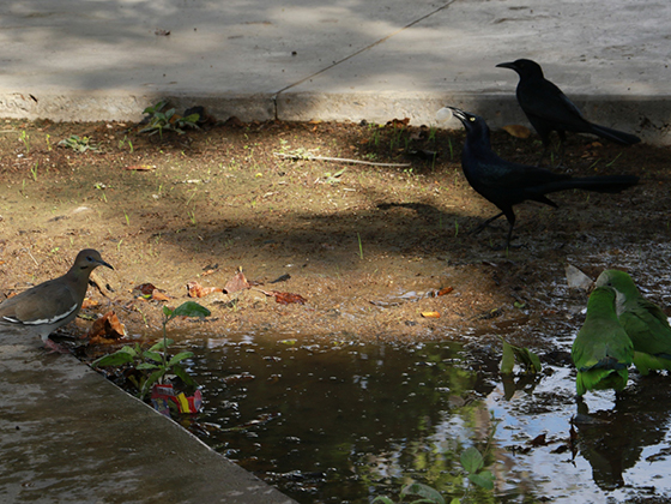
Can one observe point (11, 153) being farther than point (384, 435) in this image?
Yes

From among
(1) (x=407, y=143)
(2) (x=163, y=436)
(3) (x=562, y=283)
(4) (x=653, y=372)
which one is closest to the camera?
(2) (x=163, y=436)

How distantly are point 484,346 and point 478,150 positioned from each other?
98.6 inches

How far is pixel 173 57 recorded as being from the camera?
55.2 feet

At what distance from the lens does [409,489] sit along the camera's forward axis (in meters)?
4.48

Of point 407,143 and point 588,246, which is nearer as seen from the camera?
point 588,246

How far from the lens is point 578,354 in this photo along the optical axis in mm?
6255

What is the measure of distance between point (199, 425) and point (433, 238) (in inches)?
164

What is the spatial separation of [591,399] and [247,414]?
141cm

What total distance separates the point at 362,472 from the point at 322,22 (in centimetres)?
1426

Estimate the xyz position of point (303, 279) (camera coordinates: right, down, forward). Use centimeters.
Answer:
(-18, 15, 887)

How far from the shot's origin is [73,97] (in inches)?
566

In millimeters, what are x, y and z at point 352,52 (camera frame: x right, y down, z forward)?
(183, -2100, 16657)

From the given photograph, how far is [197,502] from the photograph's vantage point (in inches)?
174

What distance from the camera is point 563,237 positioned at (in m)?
9.92

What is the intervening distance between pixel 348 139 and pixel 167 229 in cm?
346

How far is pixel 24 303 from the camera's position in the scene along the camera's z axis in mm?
6689

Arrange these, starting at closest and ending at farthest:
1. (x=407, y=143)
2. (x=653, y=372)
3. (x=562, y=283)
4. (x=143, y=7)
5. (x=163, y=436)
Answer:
(x=163, y=436), (x=653, y=372), (x=562, y=283), (x=407, y=143), (x=143, y=7)

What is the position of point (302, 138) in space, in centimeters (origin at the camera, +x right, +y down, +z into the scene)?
(-28, -97, 1352)

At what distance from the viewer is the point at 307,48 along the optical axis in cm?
1712

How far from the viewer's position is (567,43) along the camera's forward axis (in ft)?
53.1

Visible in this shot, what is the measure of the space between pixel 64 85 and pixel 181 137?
170 cm

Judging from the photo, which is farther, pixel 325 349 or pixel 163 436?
pixel 325 349
